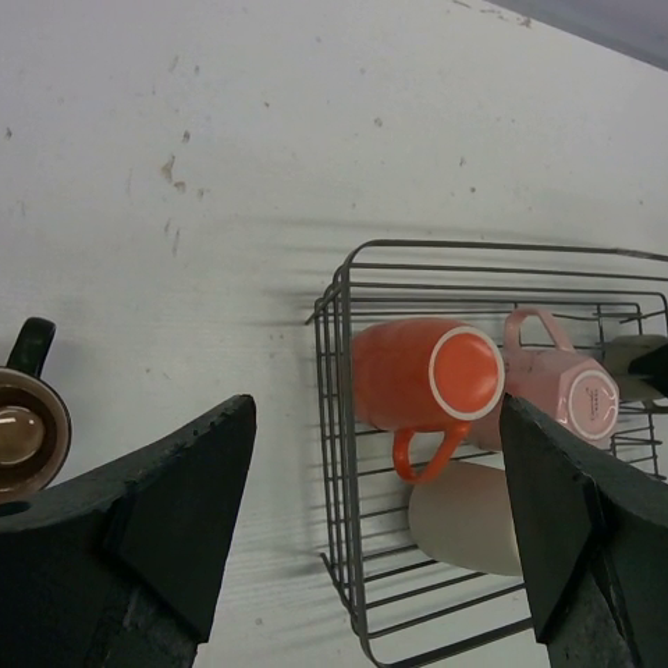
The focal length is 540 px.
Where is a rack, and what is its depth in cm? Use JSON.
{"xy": [419, 611], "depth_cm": 43.7}
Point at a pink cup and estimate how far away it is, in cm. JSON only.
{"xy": [562, 382], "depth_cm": 36.0}
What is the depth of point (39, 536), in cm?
6.3
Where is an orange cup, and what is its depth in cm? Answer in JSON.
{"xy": [429, 375], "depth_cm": 31.7}
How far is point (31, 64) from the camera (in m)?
0.349
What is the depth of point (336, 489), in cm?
39.0
